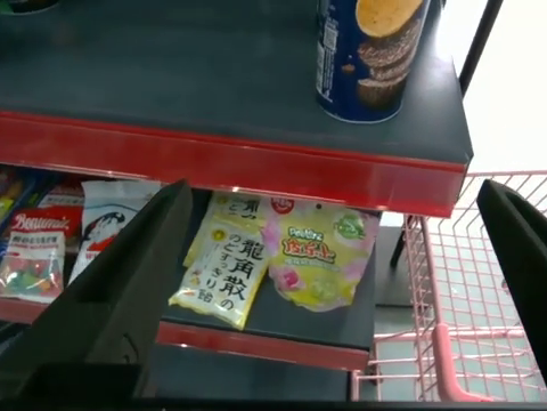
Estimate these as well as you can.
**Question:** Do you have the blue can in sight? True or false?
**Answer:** True

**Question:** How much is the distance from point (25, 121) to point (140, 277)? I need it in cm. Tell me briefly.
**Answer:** Best guess: 25.5 centimeters.

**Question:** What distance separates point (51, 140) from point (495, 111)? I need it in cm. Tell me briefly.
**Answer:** Somewhere around 208.3 centimeters.

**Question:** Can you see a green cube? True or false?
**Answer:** False

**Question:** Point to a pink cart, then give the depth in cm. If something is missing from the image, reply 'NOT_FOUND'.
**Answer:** (443, 354), 36.4 centimeters

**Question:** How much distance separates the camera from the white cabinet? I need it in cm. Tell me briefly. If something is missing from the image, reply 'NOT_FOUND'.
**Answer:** NOT_FOUND

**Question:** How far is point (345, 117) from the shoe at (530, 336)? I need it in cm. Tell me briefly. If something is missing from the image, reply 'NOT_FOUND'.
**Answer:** NOT_FOUND

